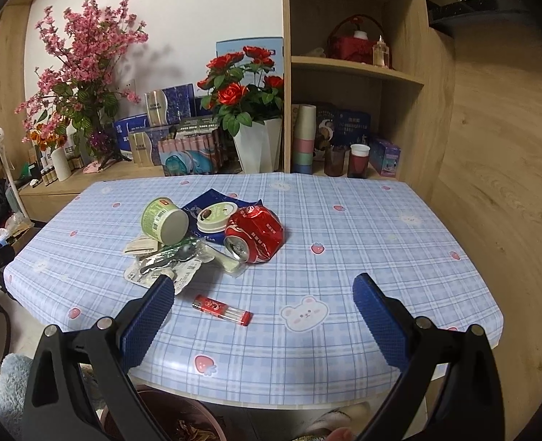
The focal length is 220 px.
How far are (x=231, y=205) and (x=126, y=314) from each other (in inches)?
14.66

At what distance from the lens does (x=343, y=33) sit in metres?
0.60

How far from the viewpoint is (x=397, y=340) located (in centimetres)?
6.5

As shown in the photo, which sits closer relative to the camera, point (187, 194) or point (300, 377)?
point (300, 377)

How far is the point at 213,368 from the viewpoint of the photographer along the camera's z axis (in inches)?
8.79

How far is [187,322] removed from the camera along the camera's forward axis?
0.28 m

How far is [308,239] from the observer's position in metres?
0.43

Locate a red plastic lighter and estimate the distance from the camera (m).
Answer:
[222,309], 0.289 m

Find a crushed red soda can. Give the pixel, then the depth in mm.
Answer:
(255,234), 382 mm

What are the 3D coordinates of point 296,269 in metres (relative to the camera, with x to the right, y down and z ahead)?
(0.043, 0.082, 0.364)

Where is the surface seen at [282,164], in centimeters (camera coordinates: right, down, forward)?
(4.0, -19.5, 76.8)

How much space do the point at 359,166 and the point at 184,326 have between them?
667 mm

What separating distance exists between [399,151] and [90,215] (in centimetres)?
104.3

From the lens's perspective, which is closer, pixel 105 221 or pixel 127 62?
pixel 105 221

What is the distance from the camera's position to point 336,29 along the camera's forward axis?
1.936 feet

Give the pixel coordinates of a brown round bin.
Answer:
(177,414)

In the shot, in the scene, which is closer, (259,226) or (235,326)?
(235,326)

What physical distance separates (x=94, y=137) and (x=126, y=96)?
303 millimetres

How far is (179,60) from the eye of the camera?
30.47 inches

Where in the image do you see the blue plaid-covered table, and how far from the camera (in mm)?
(354,236), 432 mm

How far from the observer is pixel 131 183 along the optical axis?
2.177 ft
